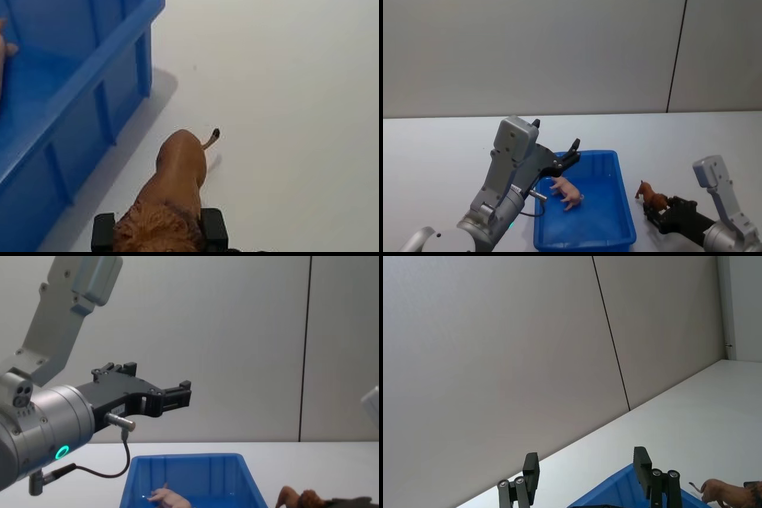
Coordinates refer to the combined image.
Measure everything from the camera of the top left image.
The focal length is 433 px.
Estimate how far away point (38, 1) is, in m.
0.297
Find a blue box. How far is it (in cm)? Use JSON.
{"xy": [51, 1], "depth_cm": 29.2}
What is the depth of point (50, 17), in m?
0.302
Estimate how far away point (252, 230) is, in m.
0.219
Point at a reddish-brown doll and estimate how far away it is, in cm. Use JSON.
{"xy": [175, 175], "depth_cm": 17.7}
